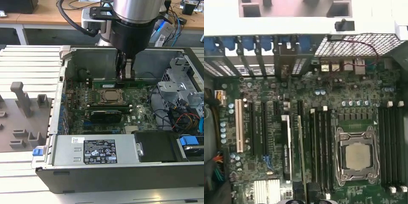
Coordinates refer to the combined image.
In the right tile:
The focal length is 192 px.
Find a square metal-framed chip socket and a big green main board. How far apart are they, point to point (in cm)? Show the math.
Square metal-framed chip socket: at (356, 155), depth ≈ 32.8 cm
Big green main board: at (260, 163), depth ≈ 32.3 cm
Gap across the image ≈ 16.4 cm
Depth gap = 32.8 - 32.3 = 0.5 cm
Total distance = sqrt(gap across the image^2 + depth gap^2) = sqrt(16.4^2 + 0.5^2) = 16.4 cm
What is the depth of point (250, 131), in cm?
32.0
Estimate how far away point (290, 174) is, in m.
0.257
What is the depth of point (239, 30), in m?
0.173
